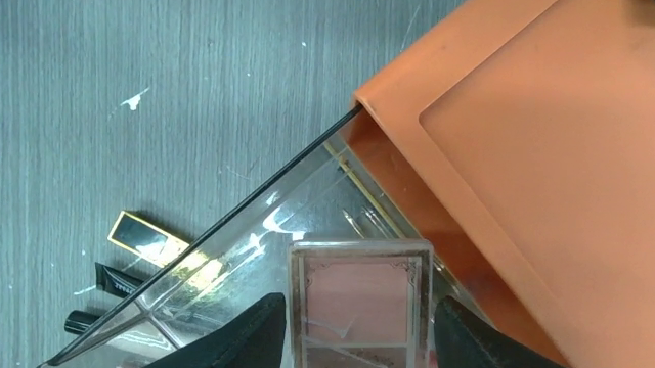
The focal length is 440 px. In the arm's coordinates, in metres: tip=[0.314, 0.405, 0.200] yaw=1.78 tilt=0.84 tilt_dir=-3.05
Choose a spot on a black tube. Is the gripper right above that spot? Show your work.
Black tube: at (114, 280)
Going straight down, the gripper lands at: (354, 299)
Gap right in the picture ≈ -0.148 m
Gap up in the picture ≈ -0.008 m (measured in the arm's xy plane; from this camera angle, the point appears above the landing spot)
Picture right, in the arm's axes = (cos(yaw), sin(yaw)) = (cos(1.78), sin(1.78)) = (-0.208, 0.978)
Picture up, in the arm's axes = (-sin(yaw), cos(yaw)) = (-0.978, -0.208)
Move = gap right · picture right + gap up · picture up = -0.148 · (-0.208, 0.978) + (-0.008) · (-0.978, -0.208) = (0.039, -0.143) m
New position = tip + move = (0.314, 0.405) + (0.039, -0.143) = (0.353, 0.262) m
Distance to move = √(0.039² + (-0.143)²) = 0.148 m
Lined up (within 0.02 m)? 0.148 ≥ 0.02, so no
